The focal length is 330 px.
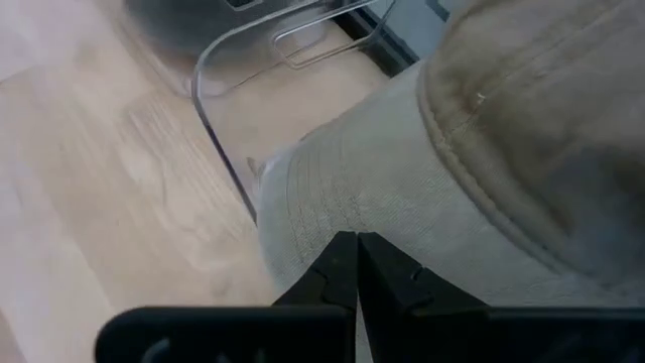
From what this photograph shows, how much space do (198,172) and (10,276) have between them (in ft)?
0.376

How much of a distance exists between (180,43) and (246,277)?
0.181 metres

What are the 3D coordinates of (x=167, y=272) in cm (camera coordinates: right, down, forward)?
(-9.4, 5.3, 19.6)

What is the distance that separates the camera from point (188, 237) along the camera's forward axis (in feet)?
0.673

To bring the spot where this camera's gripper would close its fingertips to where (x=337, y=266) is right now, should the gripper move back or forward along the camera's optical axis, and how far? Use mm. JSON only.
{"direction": "back", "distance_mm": 34}

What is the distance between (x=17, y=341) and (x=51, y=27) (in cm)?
21.0

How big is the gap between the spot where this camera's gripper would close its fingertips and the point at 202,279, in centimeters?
12.9

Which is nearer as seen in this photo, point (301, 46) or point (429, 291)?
point (429, 291)

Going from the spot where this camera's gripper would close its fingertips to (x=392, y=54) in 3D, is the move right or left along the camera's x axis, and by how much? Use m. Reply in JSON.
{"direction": "right", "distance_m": 0.045}

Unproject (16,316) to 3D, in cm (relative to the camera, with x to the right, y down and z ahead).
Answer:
(-16.7, 7.1, 17.6)

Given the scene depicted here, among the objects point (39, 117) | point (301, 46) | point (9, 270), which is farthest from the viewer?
point (301, 46)

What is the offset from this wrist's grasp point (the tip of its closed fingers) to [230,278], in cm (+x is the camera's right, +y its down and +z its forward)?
(-6.9, 4.0, 9.2)

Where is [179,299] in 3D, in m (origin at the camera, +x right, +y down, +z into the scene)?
(-0.086, 0.068, 0.193)

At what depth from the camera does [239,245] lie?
0.209 metres

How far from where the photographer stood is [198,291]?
0.196m

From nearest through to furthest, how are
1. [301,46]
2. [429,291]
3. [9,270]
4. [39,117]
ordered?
[429,291], [9,270], [39,117], [301,46]

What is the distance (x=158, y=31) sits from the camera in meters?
0.240

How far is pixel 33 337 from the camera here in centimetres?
17.4

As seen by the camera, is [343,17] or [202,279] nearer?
[202,279]

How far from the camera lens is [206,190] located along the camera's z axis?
0.711ft

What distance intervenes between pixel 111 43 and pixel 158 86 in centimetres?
5.1

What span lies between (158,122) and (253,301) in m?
0.138

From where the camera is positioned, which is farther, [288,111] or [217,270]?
[288,111]

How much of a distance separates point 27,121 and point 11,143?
1.7cm

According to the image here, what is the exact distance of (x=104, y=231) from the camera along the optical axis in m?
0.198

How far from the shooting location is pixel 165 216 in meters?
0.207

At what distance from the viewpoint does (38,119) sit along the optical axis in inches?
8.38
